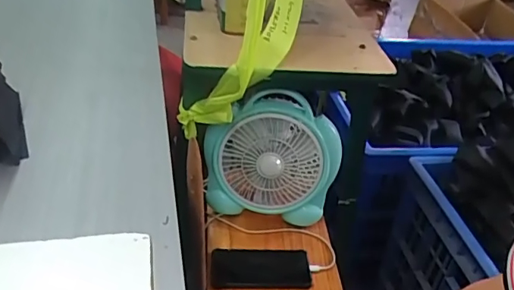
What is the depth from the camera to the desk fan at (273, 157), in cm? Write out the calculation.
Edges: (204, 157), (341, 157)
Physical span across the view ≈ 25.2 cm
Span in the image = 341 − 204 = 137 px
Focal length ≈ 490 px
Depth = focal length × physical span / span in the image = 490 × 25.2 / 137 = 90.1 cm
